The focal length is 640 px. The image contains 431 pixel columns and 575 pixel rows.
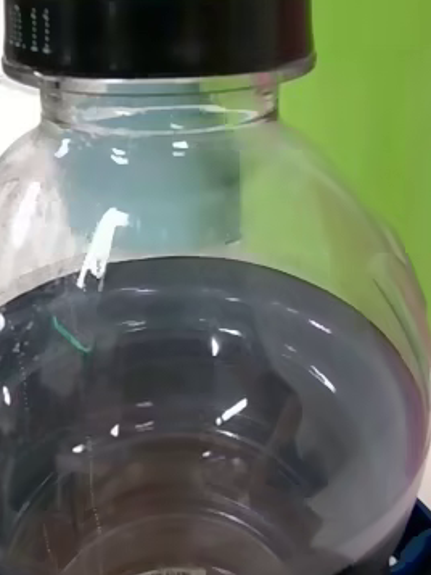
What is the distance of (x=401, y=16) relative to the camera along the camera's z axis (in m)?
0.21

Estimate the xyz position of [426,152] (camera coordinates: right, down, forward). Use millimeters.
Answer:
(76, -49, 231)

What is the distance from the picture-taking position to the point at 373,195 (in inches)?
9.68

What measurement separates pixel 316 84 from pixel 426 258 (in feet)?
0.27

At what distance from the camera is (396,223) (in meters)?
0.25

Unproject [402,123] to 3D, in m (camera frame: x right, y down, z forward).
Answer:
(0.066, -0.059, 0.227)

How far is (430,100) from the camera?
0.22 metres

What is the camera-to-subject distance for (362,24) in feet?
0.70

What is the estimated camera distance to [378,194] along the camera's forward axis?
24.5cm

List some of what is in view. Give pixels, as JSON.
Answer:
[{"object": "bottle", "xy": [176, 350]}]

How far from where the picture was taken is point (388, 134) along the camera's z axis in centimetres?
23.1

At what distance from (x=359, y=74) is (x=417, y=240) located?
69mm

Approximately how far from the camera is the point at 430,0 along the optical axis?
7.92 inches
